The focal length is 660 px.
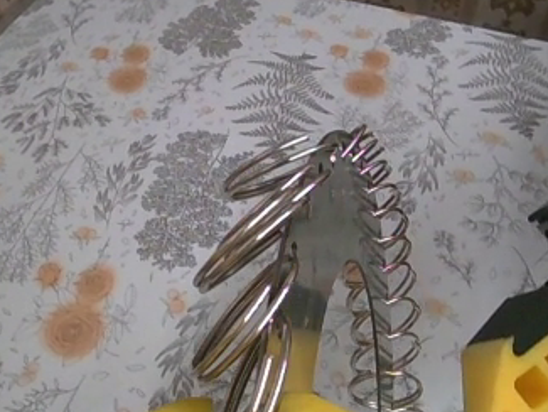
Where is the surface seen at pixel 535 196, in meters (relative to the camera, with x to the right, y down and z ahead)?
(0.220, -0.008, 0.571)

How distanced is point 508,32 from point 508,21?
15mm

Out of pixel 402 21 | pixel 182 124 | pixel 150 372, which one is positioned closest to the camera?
pixel 150 372

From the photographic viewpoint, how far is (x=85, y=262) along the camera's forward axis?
51.8 centimetres

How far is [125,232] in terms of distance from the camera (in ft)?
1.76

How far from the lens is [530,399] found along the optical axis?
21.5 centimetres

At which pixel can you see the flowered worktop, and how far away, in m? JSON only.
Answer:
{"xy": [22, 205], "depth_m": 0.554}

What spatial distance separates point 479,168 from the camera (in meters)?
0.59

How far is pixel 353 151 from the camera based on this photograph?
14.6cm

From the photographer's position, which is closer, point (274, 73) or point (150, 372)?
point (150, 372)

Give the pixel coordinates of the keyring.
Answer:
(317, 238)

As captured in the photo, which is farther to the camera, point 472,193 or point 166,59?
point 166,59

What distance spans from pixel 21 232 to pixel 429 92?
40.5 cm

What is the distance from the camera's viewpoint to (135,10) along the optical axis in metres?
0.74

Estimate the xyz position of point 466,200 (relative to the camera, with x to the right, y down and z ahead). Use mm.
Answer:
(162, -5, 568)

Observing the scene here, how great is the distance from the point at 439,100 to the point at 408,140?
2.59 inches

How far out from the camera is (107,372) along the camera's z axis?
0.46 m

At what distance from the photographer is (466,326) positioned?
491 mm

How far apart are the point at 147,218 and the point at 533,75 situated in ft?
1.35
